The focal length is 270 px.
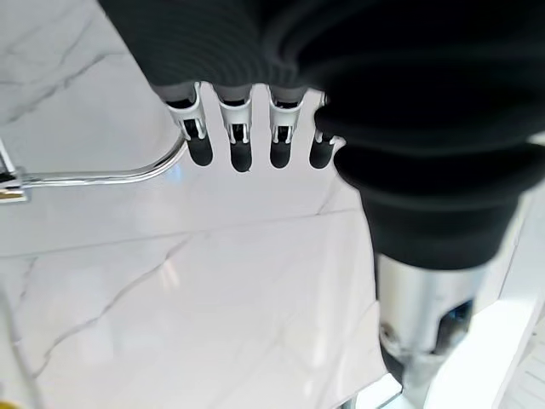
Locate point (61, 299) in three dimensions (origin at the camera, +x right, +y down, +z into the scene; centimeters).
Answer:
(-37.1, 13.7, 45.6)

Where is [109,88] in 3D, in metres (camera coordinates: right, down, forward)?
(-0.259, -0.204, 0.409)

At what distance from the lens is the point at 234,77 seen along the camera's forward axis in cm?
7.5

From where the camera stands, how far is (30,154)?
38.2 cm

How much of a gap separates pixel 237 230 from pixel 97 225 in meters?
0.258

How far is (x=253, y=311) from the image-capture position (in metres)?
0.685

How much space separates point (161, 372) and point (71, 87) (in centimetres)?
58.4

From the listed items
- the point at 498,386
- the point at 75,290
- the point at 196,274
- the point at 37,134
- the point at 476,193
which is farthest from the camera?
the point at 498,386

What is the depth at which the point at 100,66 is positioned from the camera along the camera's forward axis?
396 millimetres

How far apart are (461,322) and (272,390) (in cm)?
90.9

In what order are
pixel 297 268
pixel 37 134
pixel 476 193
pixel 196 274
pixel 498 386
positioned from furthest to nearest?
pixel 498 386
pixel 297 268
pixel 196 274
pixel 37 134
pixel 476 193

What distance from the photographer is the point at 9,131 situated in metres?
0.364

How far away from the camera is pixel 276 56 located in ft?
0.202

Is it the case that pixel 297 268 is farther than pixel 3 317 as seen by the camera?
Yes

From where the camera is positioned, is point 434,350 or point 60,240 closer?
point 434,350

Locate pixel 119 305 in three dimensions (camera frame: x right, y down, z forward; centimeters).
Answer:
(-30.3, 16.4, 50.9)

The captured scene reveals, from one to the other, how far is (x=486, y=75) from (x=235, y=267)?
1.987ft

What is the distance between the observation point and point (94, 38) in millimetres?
383

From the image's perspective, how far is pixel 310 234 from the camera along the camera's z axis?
2.325 ft

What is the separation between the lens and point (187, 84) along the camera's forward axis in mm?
93

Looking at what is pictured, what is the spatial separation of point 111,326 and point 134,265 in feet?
0.433

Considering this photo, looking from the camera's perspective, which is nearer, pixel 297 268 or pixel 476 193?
pixel 476 193

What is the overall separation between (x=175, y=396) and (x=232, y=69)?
0.775m
